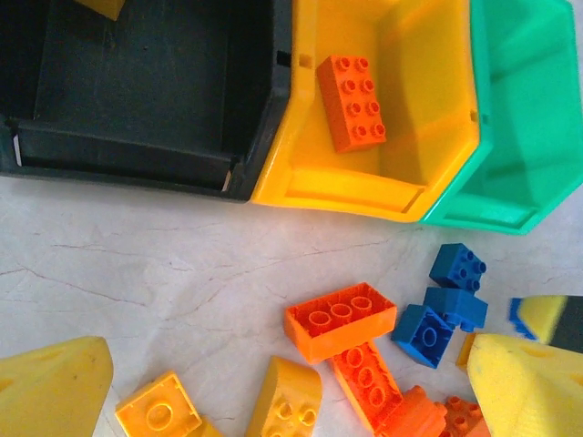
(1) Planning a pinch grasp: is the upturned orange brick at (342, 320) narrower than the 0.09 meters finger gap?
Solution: yes
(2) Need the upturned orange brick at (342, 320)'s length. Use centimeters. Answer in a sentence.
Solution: Lengthwise, the upturned orange brick at (342, 320) comes in at around 6.8 centimeters.
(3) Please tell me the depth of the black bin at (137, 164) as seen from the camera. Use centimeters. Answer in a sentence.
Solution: The estimated depth of the black bin at (137, 164) from the camera is 16.8 centimeters.
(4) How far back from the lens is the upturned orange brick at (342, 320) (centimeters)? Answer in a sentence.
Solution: The upturned orange brick at (342, 320) is at a depth of 21.6 centimeters.
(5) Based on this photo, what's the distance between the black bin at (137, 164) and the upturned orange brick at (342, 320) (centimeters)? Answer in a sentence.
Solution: The straight-line distance between the black bin at (137, 164) and the upturned orange brick at (342, 320) is 14.4 centimeters.
